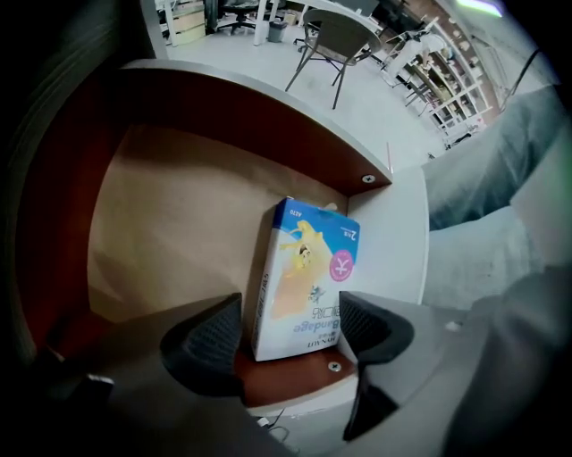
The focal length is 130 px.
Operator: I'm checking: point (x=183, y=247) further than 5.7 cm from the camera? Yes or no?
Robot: Yes.
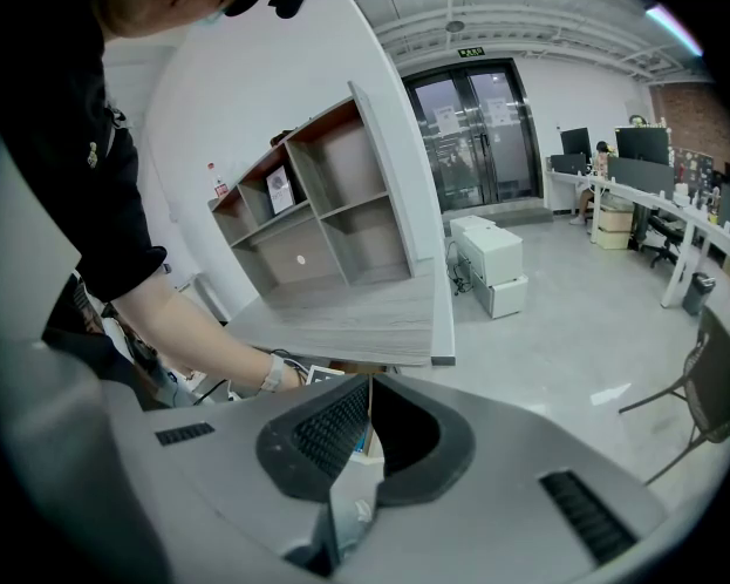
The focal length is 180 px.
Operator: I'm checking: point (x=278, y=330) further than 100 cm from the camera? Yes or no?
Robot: No.
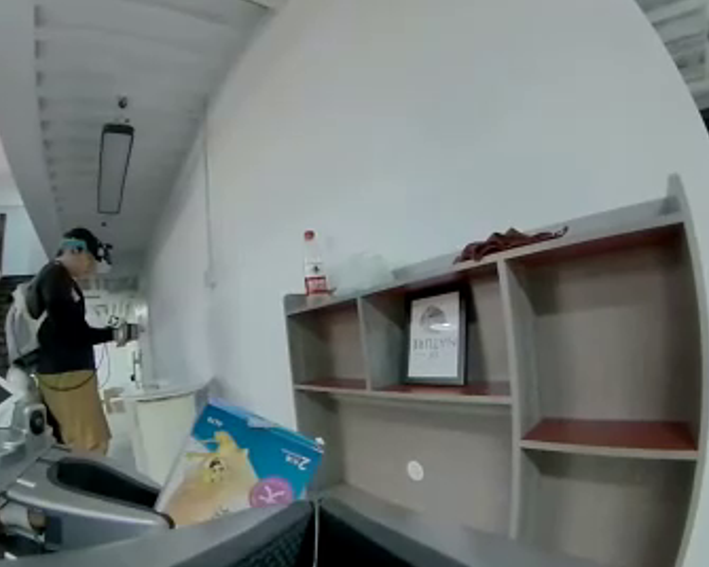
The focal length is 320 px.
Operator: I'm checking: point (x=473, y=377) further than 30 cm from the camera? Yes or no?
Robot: Yes.
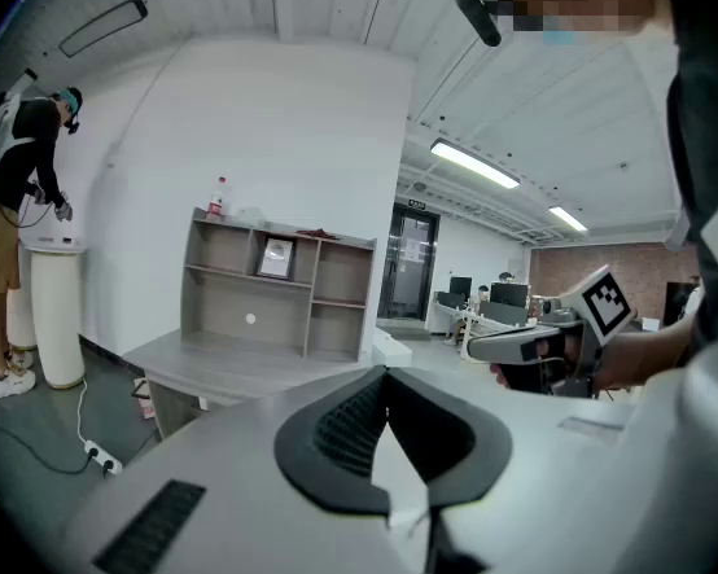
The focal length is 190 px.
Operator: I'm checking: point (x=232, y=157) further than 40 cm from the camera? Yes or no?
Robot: Yes.
